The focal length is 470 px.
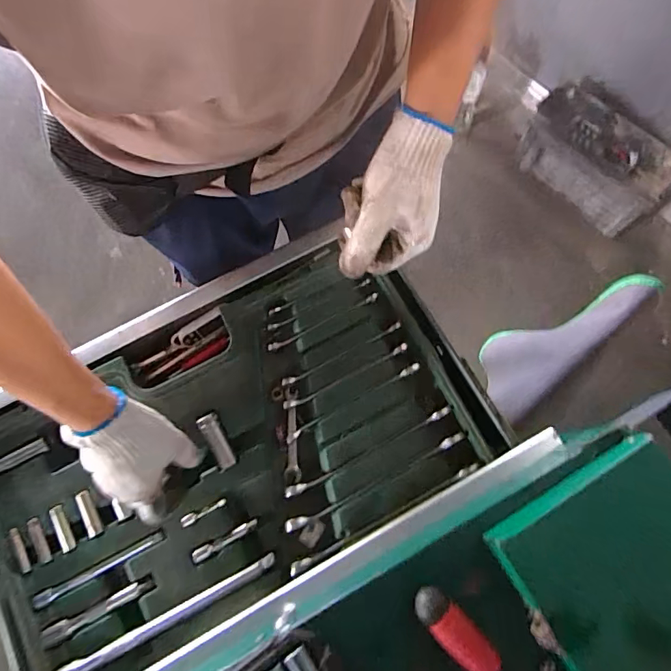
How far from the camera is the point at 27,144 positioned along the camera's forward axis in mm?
1691

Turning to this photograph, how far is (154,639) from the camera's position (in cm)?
51.5

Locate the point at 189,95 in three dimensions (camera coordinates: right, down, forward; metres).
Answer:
(-0.089, -0.146, 0.284)

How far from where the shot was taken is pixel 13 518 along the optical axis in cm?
55.0

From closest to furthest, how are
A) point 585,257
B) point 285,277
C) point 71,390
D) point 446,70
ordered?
point 446,70 < point 71,390 < point 285,277 < point 585,257

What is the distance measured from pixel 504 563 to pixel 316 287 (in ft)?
1.284

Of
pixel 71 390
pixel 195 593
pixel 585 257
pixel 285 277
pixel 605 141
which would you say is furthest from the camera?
pixel 585 257

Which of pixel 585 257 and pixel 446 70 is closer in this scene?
pixel 446 70

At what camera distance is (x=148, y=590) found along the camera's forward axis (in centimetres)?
53.1

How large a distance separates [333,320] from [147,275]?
1141mm

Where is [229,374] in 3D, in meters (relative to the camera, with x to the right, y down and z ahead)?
(-0.134, 0.050, 0.590)

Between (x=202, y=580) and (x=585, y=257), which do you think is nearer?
(x=202, y=580)

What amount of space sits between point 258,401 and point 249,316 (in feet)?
0.363

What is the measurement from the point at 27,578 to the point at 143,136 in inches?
19.87

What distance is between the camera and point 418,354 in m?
0.598

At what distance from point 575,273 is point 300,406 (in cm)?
131.2

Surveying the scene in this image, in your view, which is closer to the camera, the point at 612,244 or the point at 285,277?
the point at 285,277

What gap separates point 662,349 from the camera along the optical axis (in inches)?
60.76

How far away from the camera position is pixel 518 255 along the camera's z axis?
1.560 meters

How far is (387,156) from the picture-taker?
378mm

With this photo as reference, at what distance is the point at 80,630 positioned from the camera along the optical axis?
20.75 inches

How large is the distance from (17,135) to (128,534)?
5.612 ft

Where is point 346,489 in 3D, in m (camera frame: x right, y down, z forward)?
(0.014, 0.187, 0.565)
